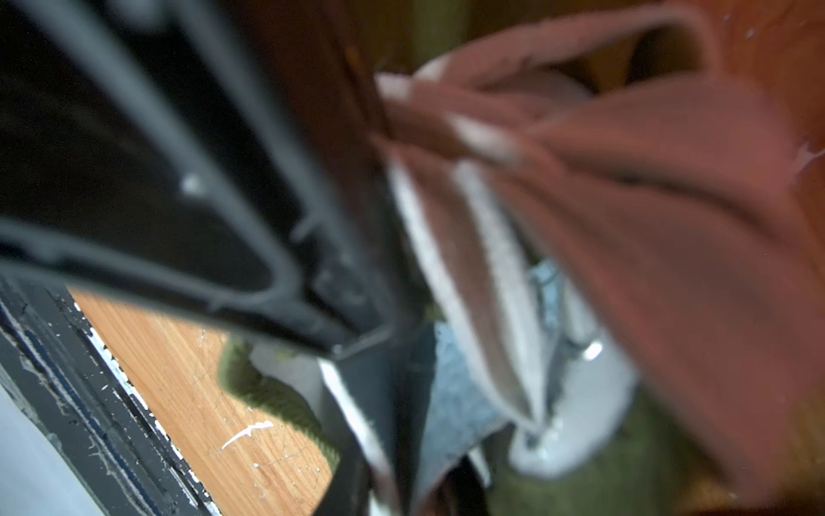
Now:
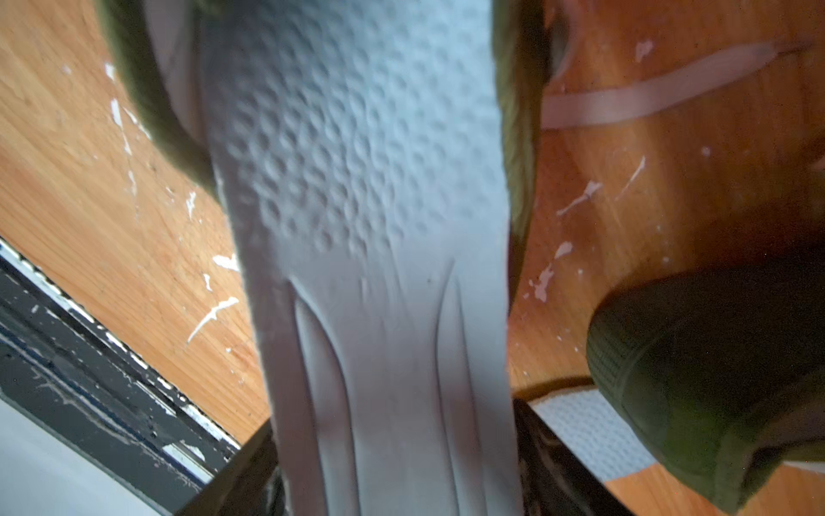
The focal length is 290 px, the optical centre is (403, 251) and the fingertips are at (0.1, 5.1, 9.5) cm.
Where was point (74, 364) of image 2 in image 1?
[124, 439]
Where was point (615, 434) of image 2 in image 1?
out of view
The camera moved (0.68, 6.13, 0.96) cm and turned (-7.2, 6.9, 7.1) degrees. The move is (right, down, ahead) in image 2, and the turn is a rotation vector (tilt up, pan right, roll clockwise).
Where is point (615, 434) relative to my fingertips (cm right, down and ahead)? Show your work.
Same point in image 1: out of view, so can't triangulate
Estimated depth ≈ 17.7 cm
Right of the camera ≈ 13.0 cm
Down from the camera ≈ 10.5 cm
From the fingertips = (right, down, depth) − fingertips = (13.0, 10.5, 17.7) − (0.1, 5.1, 9.5) = (12.9, 5.4, 8.2) cm
If I closed now, would that point be between the fingertips? no
